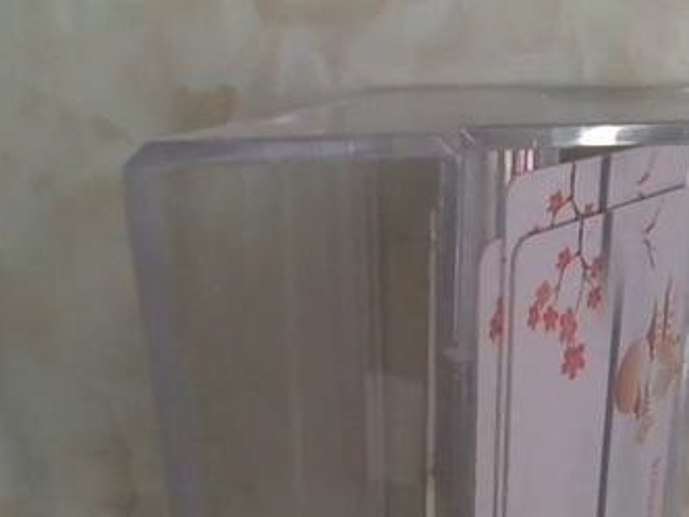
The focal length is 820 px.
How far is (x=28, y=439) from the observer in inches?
6.39

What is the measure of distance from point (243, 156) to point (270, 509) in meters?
0.070

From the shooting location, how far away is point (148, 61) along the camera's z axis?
5.64 inches

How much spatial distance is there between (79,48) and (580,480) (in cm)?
11.2

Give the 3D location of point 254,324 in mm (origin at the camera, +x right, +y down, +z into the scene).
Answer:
(-16, 13, 154)

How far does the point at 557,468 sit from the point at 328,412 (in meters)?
0.046

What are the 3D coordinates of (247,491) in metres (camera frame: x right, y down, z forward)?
(-0.019, 0.047, 0.163)

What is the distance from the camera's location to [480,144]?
0.108m

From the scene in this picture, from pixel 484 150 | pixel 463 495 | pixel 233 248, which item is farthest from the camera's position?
pixel 233 248

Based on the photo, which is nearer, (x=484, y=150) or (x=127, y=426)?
(x=484, y=150)

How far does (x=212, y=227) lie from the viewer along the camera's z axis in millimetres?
150

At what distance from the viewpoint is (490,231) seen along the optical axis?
11.0 centimetres

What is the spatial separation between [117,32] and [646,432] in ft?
0.379

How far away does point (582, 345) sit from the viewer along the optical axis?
0.411 ft

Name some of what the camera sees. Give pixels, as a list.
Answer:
- thin credit card (430,434)
- clear tray (277,372)

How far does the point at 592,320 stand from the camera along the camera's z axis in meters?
0.124

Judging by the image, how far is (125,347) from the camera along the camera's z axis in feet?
0.513
